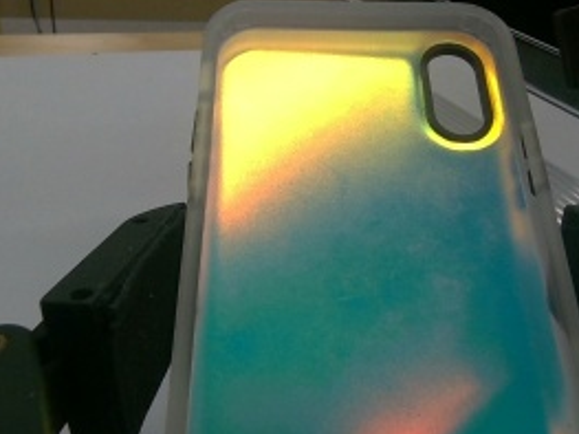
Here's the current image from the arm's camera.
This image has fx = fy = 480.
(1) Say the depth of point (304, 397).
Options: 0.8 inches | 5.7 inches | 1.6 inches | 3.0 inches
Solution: 3.0 inches
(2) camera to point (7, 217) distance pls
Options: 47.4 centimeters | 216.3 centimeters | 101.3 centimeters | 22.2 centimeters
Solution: 22.2 centimeters
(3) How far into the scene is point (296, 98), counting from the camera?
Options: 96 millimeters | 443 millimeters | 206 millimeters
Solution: 96 millimeters
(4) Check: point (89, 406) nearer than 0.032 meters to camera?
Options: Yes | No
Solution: No
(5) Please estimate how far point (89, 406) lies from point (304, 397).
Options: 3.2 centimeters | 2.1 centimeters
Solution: 3.2 centimeters
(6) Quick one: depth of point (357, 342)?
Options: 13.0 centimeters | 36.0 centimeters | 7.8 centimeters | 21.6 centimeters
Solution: 7.8 centimeters
